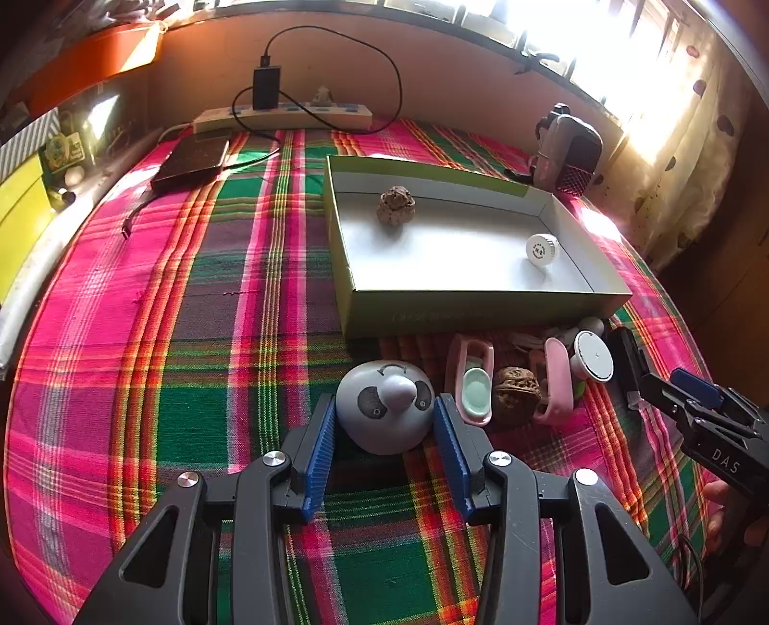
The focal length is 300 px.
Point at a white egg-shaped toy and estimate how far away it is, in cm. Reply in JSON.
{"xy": [385, 400], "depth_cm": 10.9}
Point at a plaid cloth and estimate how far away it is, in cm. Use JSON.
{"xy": [177, 348], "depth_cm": 12.4}
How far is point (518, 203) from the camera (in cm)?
26.8
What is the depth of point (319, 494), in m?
0.077
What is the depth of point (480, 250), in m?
0.218
